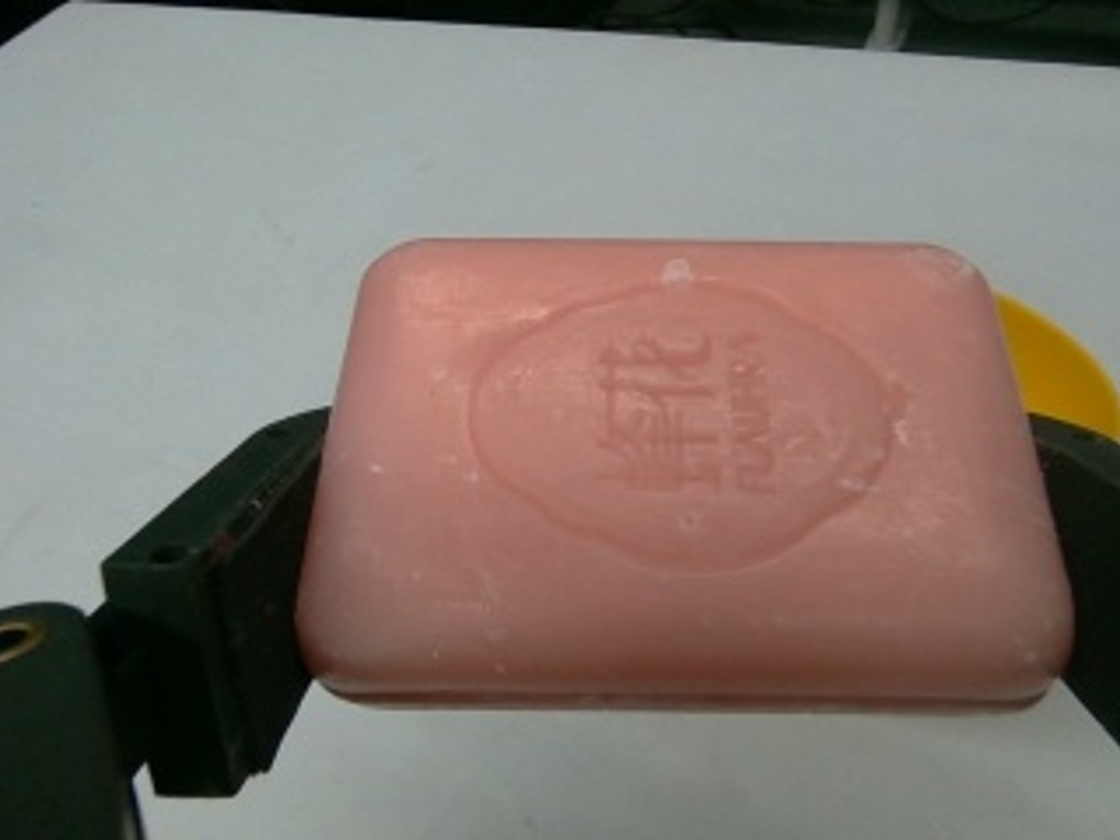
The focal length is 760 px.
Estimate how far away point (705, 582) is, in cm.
7.2
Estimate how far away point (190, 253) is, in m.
0.338
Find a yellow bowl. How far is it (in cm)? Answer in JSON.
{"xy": [1072, 393], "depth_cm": 17.7}
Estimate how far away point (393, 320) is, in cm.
8.6
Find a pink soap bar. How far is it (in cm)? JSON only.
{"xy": [680, 488], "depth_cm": 7.5}
